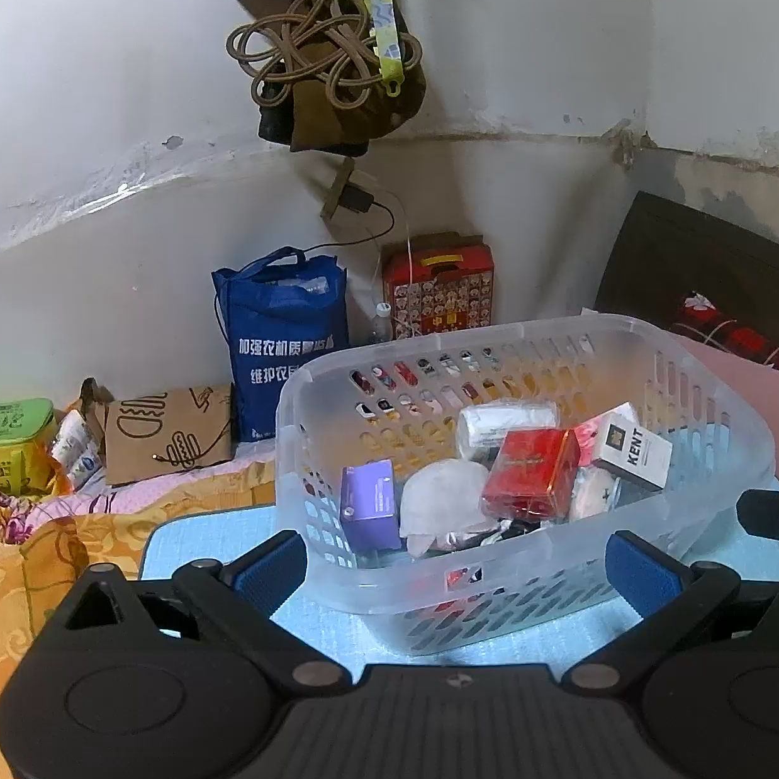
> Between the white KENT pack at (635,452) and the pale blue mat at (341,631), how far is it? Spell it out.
nine inches
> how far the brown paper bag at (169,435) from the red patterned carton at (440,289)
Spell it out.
twenty-six inches
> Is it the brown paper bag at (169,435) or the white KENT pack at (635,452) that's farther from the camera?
the brown paper bag
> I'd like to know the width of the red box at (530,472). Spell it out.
two inches
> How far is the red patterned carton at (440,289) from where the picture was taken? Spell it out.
forty inches
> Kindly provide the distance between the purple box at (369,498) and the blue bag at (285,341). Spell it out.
twenty-four inches
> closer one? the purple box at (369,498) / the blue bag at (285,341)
the purple box
